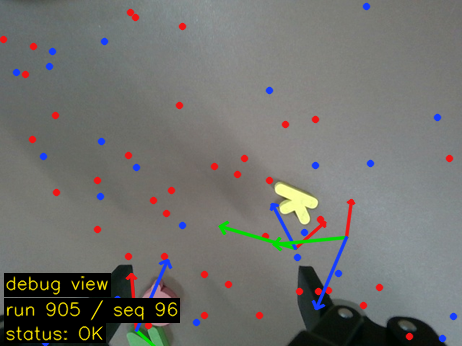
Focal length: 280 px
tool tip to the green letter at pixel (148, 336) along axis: 7.2 cm
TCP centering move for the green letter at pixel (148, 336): Left 6.4 cm, then down 8.5 cm
